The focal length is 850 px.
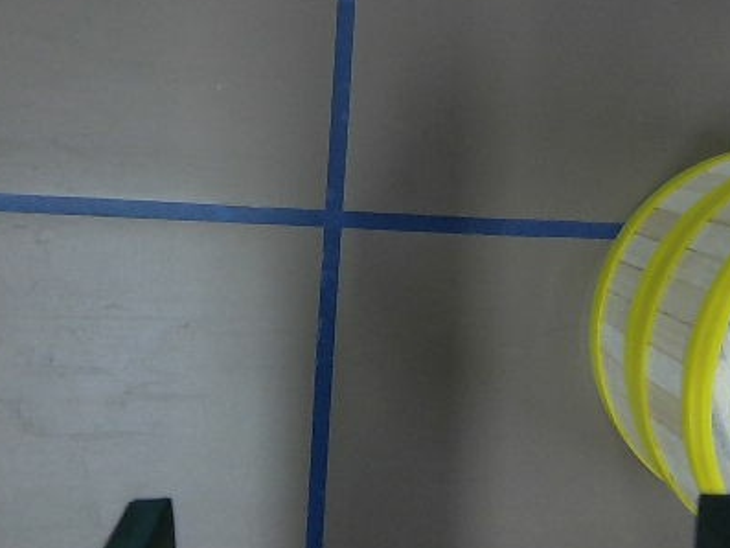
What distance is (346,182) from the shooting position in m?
0.478

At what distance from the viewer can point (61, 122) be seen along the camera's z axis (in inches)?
17.96

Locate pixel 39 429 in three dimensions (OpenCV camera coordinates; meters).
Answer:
(-0.182, 0.087, 0.485)

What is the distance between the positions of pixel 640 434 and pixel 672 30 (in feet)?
0.750

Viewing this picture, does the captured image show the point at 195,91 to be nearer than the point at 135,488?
Yes

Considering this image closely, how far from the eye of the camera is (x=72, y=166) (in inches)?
18.15

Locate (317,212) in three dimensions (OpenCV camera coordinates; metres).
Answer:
(-0.027, -0.035, 0.479)

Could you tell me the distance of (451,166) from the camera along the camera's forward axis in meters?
0.482

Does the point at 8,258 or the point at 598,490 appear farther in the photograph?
the point at 598,490

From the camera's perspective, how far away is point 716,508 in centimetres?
14.3

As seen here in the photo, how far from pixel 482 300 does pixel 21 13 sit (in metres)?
0.300

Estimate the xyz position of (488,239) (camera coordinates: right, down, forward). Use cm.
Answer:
(7.1, -2.0, 49.2)

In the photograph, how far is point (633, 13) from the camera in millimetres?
477

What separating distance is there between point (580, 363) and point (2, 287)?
332 mm

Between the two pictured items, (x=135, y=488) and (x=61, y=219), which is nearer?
(x=61, y=219)

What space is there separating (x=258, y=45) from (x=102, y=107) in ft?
0.300

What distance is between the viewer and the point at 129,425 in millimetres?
490

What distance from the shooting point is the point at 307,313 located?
48.9cm

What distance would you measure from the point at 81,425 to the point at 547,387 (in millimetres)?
269

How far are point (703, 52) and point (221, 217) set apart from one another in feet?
0.963

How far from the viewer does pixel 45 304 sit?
1.551ft
